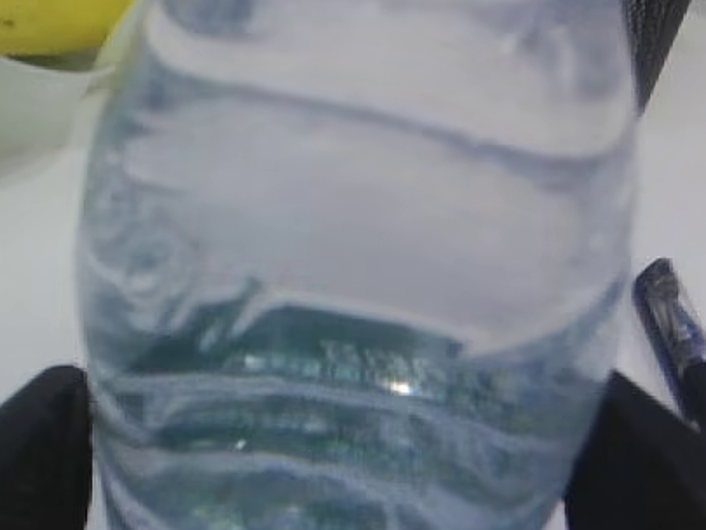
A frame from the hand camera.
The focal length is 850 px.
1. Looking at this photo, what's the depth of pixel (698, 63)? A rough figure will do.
~0.35 m
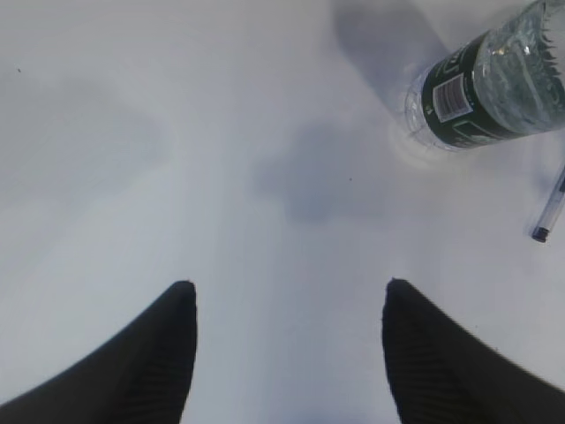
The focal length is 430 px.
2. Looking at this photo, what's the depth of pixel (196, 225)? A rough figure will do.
~0.26 m
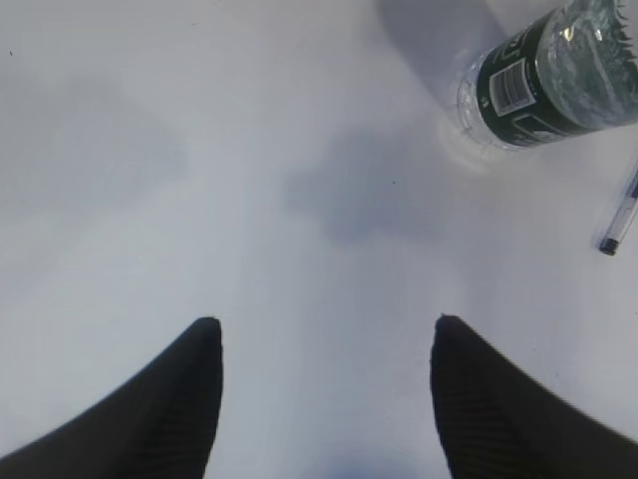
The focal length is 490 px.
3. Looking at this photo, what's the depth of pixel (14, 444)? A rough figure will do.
~0.24 m
